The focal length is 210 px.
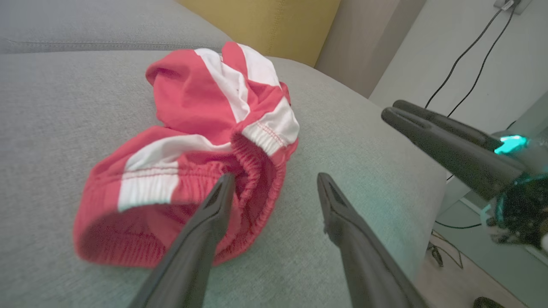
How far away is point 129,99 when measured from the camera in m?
0.205

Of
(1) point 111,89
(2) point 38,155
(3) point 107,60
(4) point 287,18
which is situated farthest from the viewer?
(4) point 287,18

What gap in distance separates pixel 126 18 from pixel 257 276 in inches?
24.41

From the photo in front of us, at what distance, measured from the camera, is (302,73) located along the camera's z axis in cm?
47.6

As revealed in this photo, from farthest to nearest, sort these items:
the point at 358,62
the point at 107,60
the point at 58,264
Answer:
the point at 358,62 > the point at 107,60 > the point at 58,264

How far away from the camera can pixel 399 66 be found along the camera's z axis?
0.937 meters

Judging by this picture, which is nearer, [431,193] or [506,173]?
[506,173]

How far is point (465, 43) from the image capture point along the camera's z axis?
777 mm

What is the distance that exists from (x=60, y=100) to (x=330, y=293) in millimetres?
273

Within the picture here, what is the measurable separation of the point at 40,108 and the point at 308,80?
0.421 meters

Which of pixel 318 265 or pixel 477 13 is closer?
pixel 318 265

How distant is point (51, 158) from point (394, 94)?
1.175 meters

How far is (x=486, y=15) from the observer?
0.697 meters

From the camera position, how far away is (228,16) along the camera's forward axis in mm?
671

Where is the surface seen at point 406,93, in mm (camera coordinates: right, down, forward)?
(614, -326, 955)

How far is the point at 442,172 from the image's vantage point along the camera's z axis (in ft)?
1.161

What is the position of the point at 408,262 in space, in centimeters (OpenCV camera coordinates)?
(12.6, 9.3, 19.2)

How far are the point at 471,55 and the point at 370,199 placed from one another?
3.168ft

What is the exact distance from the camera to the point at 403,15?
2.523 feet

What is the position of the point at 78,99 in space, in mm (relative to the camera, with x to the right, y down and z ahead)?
(-177, -58, 183)

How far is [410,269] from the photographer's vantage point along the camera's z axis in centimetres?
18.8

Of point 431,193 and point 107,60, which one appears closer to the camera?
point 107,60

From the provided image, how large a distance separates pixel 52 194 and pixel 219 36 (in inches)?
26.51
